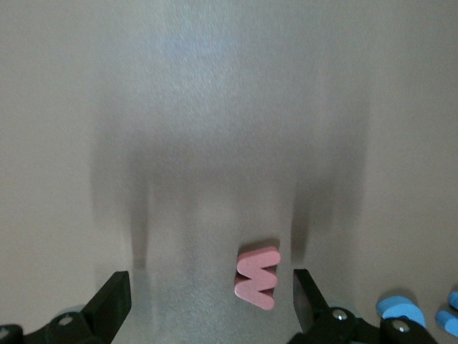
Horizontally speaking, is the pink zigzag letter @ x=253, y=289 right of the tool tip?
yep
